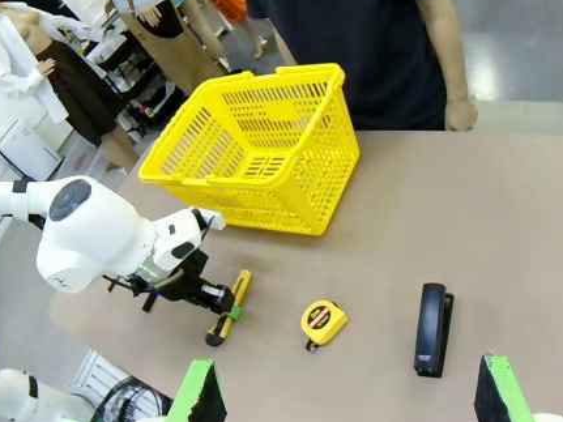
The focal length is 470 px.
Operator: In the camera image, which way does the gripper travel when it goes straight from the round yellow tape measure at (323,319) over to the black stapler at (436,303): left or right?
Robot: Right
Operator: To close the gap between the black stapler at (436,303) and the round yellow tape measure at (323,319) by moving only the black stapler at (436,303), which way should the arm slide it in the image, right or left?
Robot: Left
